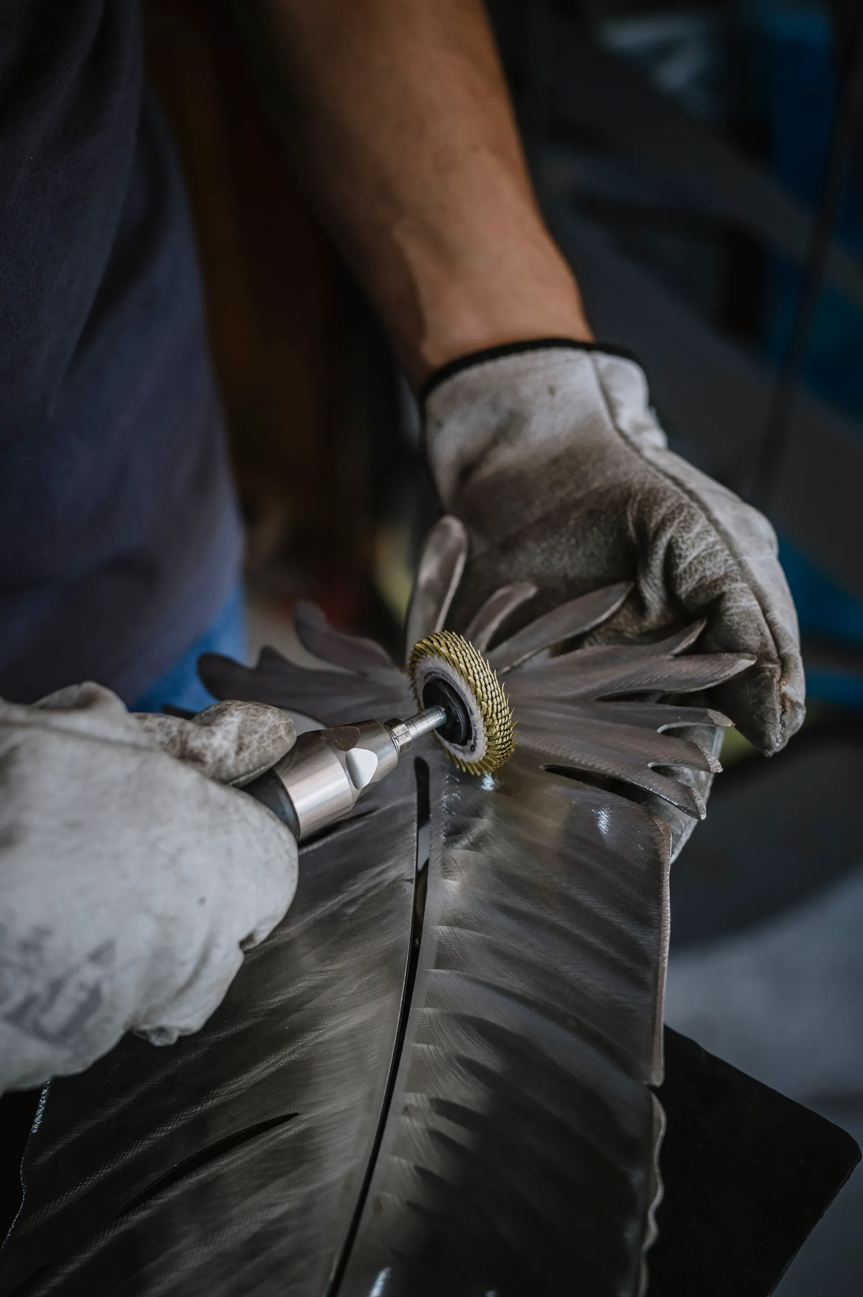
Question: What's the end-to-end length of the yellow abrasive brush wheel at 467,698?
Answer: About 5.1cm

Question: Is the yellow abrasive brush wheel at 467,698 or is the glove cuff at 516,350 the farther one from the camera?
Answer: The glove cuff

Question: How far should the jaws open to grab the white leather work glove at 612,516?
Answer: About 11.1cm

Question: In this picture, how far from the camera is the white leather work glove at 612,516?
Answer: About 45.6cm

